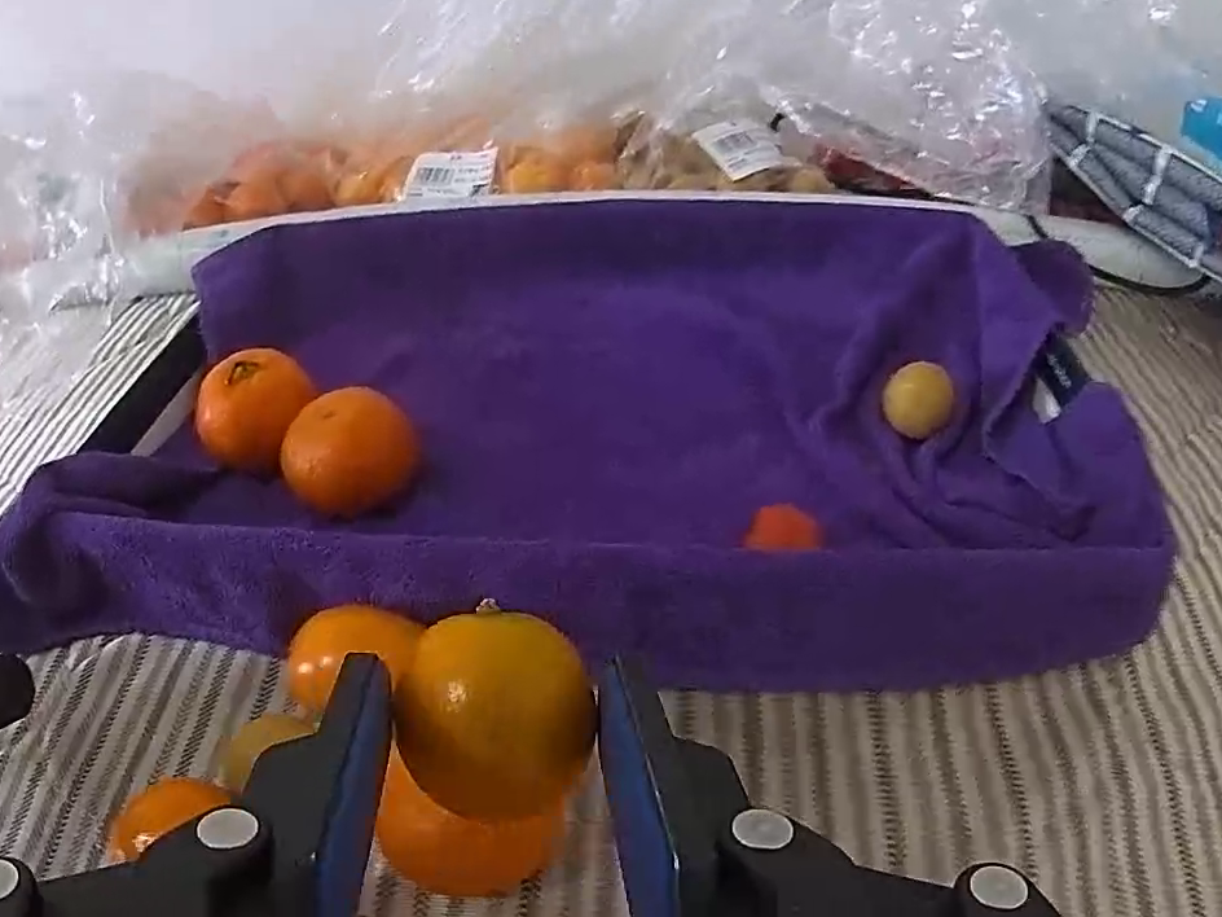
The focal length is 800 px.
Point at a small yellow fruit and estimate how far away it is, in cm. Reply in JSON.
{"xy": [921, 391], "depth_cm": 22.4}
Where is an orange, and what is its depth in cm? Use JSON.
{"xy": [352, 450], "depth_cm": 23.5}
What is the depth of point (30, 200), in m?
0.381
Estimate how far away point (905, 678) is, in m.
0.171
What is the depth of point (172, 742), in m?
0.196
